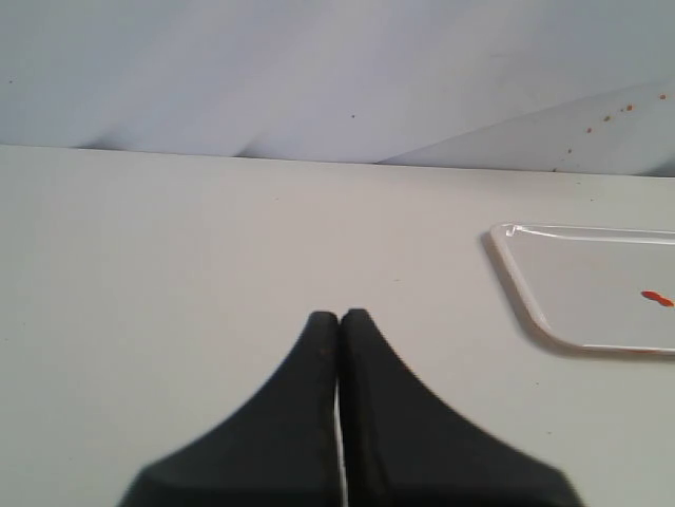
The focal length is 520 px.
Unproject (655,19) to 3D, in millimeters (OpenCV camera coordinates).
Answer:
(378, -249, 620)

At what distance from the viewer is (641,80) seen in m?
0.657

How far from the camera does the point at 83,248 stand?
49.1 centimetres

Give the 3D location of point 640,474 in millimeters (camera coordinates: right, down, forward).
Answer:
(180, 144, 309)

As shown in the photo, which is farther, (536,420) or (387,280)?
(387,280)

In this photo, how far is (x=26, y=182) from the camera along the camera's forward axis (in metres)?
0.608

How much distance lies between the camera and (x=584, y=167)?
719mm

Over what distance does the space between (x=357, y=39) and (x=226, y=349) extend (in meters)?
0.413

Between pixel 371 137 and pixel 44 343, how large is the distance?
454 millimetres

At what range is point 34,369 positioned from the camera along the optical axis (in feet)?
1.180

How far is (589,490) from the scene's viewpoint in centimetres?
29.9

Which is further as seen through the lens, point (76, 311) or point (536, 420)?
point (76, 311)

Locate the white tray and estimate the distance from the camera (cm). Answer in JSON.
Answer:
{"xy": [527, 306], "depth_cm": 43.9}

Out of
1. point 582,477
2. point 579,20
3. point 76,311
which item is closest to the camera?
point 582,477

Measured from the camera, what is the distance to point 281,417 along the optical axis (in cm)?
7.4

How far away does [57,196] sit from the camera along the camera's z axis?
58.0 cm

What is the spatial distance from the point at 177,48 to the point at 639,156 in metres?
0.620

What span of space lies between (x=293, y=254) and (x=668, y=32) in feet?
1.724
